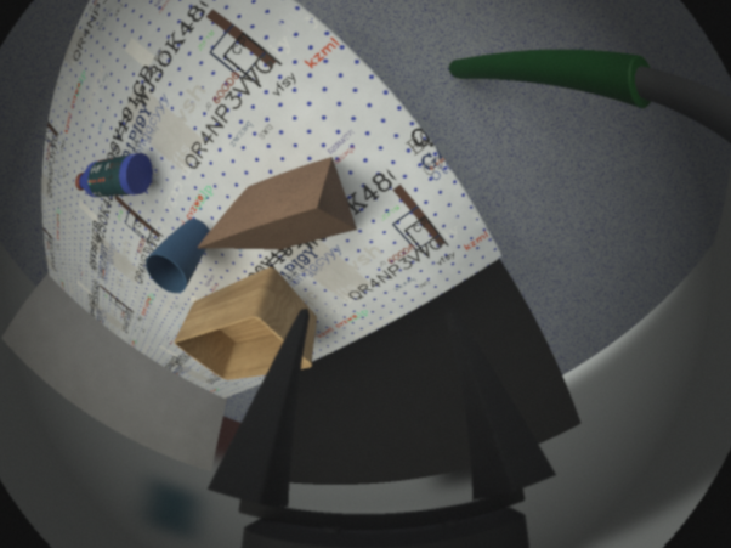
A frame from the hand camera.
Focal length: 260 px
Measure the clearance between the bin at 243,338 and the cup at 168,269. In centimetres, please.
About 7.4 centimeters
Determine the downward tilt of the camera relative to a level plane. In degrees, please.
About 49°
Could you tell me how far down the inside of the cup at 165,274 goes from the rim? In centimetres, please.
About 9.2 centimeters
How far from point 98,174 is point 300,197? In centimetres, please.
About 31.6 centimeters
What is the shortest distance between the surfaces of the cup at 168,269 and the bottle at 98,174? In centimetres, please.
About 7.3 centimeters
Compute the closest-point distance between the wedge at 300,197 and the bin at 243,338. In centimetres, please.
About 3.9 centimeters
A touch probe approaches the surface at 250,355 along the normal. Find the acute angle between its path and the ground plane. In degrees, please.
About 0°
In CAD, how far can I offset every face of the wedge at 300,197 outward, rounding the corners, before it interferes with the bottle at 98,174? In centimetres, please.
About 15.6 centimeters
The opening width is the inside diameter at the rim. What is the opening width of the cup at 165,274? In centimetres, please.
About 6.4 centimeters
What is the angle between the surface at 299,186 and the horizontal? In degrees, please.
About 90°
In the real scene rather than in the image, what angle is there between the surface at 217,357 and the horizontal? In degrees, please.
About 90°
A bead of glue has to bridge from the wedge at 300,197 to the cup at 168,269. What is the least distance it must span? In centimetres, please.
About 8.5 centimeters
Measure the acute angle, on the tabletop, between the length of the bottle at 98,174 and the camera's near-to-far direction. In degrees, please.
About 80°
